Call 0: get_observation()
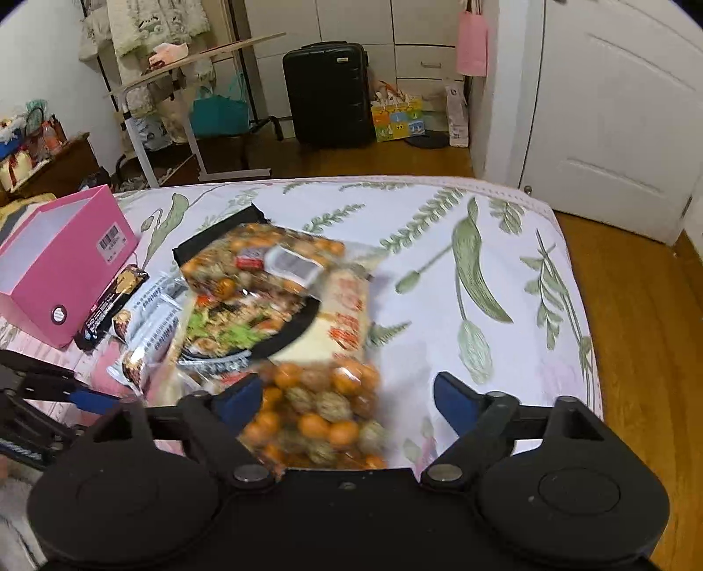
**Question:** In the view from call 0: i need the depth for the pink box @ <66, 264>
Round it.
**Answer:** 0.29m

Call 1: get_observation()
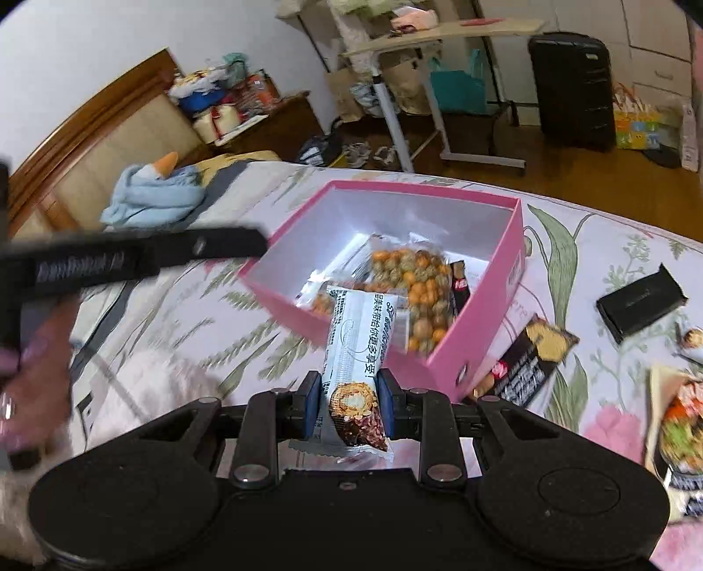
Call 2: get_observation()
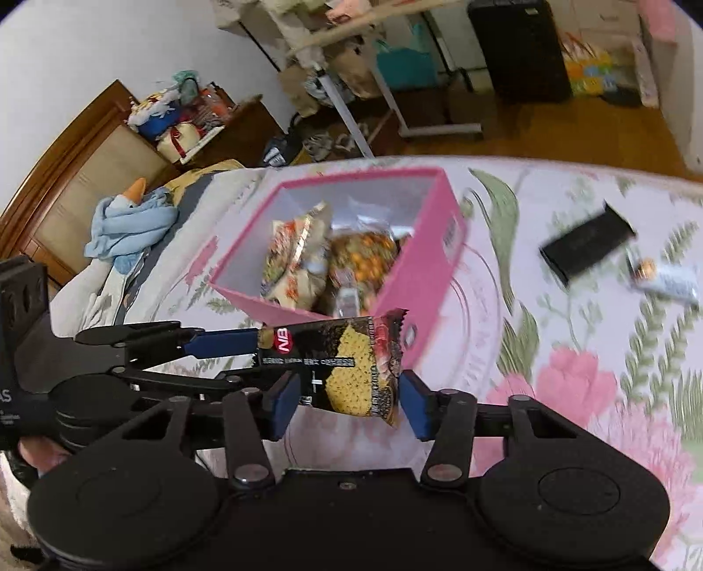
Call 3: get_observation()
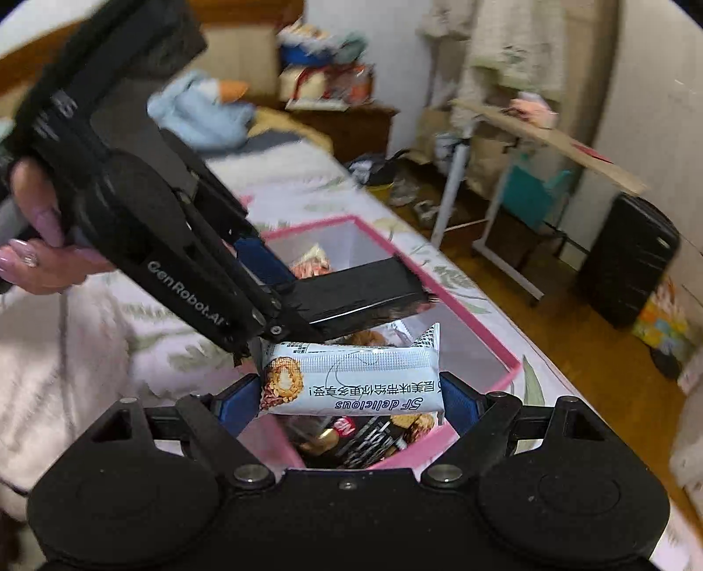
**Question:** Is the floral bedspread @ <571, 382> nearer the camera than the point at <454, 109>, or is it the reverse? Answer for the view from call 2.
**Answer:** the floral bedspread @ <571, 382>

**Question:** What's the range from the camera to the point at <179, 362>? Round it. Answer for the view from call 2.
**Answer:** 0.56m

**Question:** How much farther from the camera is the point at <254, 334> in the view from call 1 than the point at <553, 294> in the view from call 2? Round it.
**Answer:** 0.19m

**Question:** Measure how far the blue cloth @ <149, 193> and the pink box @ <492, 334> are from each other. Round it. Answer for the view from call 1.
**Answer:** 1.04m

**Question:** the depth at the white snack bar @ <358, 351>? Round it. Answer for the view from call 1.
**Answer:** 0.14m

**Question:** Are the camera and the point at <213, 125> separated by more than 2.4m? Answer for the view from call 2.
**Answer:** no

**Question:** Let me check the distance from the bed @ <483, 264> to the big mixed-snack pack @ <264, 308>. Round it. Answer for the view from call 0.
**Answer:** 0.20m

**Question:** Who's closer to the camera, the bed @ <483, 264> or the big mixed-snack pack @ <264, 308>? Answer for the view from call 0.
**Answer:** the big mixed-snack pack

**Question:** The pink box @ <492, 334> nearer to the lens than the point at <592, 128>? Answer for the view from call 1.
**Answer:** yes

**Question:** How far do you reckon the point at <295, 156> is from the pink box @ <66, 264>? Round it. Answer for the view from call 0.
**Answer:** 1.38m

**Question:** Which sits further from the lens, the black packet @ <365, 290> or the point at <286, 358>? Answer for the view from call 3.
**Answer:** the black packet @ <365, 290>

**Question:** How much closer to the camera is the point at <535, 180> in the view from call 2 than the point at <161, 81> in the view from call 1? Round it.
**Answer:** 0.65m

